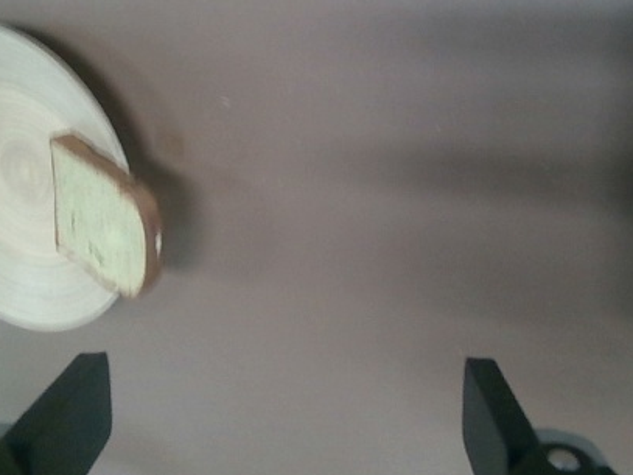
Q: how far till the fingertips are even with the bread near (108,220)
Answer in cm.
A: 33
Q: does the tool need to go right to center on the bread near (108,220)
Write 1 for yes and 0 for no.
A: 0
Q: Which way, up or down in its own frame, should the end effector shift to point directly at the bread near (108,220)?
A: down
